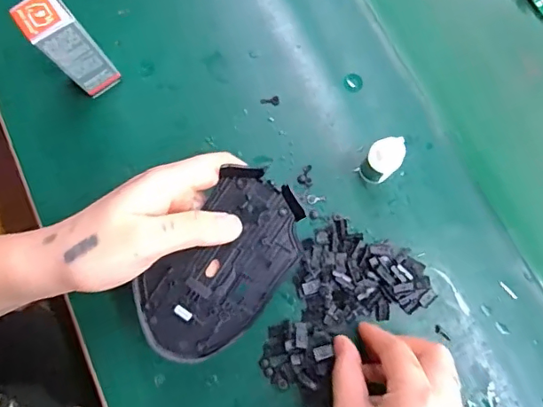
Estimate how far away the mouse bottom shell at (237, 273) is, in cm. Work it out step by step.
Opposite edges: (284, 185), (155, 352)
True size ≈ 12.4 cm
Apparent size = √((284 - 155)² + (352 - 185)²) = 211 px
Focal length ≈ 490 px
Depth = focal length · true size / apparent size = 490 · 12.4 / 211 = 28.8 cm
